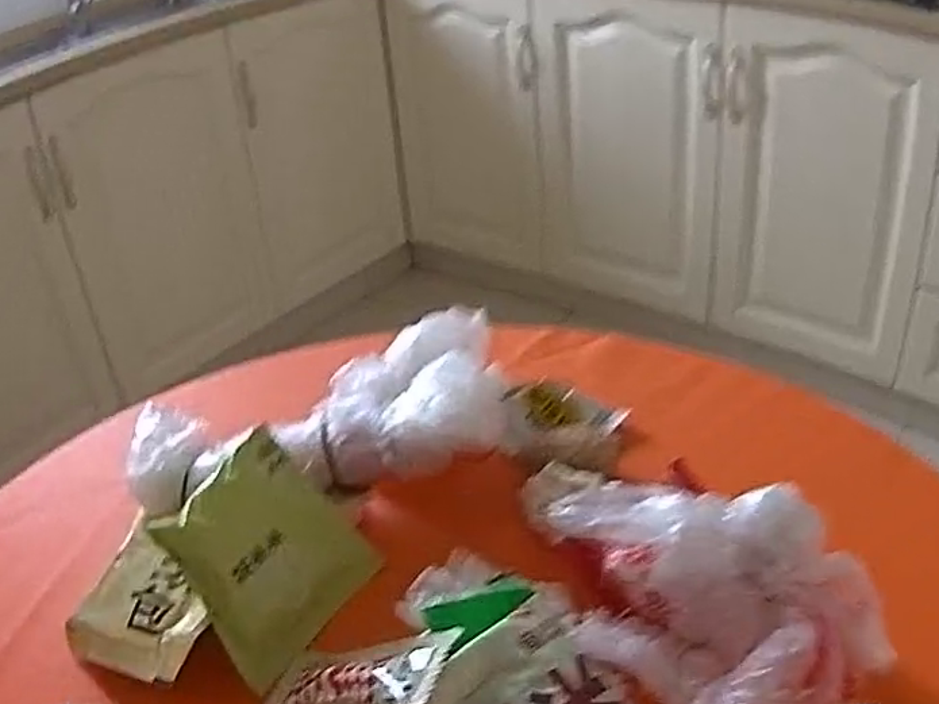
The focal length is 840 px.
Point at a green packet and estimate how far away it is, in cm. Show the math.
Position in the image: (266, 550)
Edge pixels: (196, 487), (322, 630)
Size in the image = sqrt((322 - 196)**2 + (630 - 487)**2) = 191 px
Actual size ~ 7.6 cm
Depth = focal length * actual size / size in the image = 840 * 7.6 / 191 = 33.4 cm
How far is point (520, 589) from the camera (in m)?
0.292
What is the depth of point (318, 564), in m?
0.336
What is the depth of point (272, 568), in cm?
32.1
